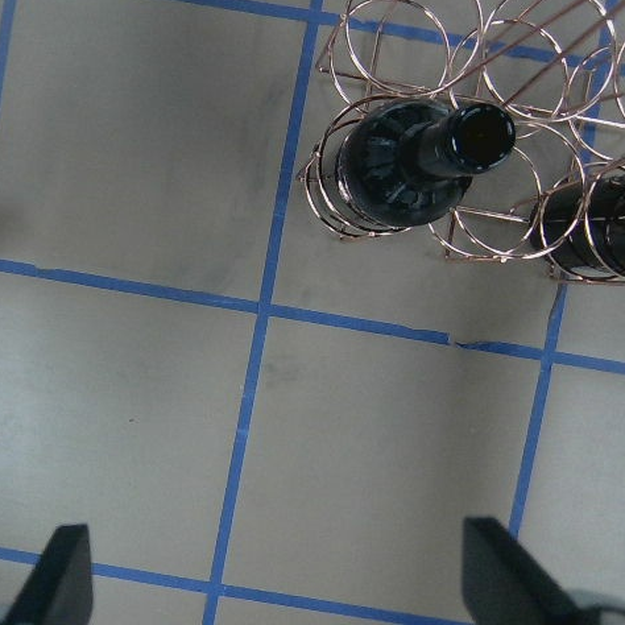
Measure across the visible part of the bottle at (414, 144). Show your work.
True span ≈ 6.6 cm
Endpoints: (380, 107), (462, 197)
Span in pixels = √((462 − 380)² + (197 − 107)²) = 122 px
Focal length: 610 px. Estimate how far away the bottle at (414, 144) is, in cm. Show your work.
Distance = focal length × true span / span in pixels = 610 × 6.6 / 122 = 33.0 cm
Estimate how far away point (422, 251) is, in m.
0.50
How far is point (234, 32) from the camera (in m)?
0.49
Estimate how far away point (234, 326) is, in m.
0.50
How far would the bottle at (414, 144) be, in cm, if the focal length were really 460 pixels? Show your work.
Distance = focal length × true span / span in pixels = 460 × 6.6 / 122 = 24.9 cm
